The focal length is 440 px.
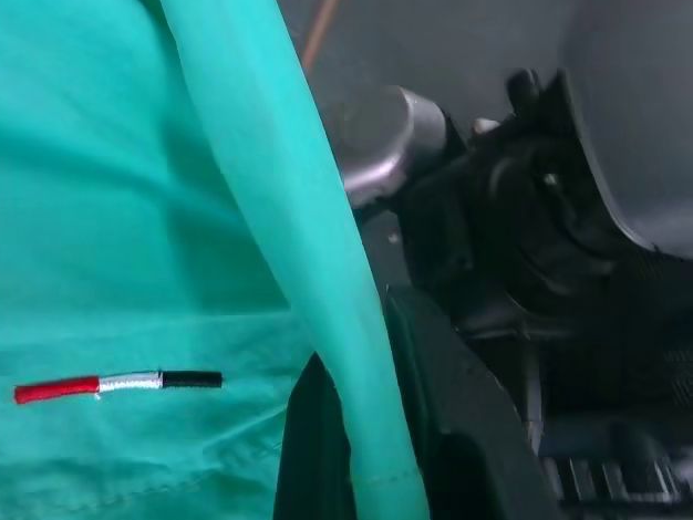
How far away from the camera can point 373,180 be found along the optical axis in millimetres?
320

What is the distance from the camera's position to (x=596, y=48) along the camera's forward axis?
0.189 metres

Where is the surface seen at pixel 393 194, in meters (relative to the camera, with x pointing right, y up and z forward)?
(0.036, 0.050, 0.336)

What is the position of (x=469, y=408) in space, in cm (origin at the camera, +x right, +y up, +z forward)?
(1.7, -2.1, 6.0)

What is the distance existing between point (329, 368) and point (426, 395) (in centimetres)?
1.5

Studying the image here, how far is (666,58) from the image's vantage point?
0.541ft

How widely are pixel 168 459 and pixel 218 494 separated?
0.017m

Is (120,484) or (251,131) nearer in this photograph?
(251,131)

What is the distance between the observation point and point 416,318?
0.237 feet

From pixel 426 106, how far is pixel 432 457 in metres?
0.307

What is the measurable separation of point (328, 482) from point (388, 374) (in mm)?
18

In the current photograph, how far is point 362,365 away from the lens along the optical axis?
0.067m

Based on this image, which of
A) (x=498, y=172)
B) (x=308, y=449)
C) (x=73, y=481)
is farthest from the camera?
(x=498, y=172)

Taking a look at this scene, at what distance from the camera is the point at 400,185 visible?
1.084ft

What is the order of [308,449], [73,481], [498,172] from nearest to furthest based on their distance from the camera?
[308,449], [73,481], [498,172]

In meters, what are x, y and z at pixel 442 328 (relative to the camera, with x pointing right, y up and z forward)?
(0.016, -0.011, 0.072)

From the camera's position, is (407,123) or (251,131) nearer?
(251,131)

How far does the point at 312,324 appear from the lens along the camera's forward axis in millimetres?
70

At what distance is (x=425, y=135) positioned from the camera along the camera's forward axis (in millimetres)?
320

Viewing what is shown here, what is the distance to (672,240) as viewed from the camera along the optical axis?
170mm

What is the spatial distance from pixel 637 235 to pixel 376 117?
20.5cm

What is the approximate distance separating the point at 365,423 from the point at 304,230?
3.1 cm
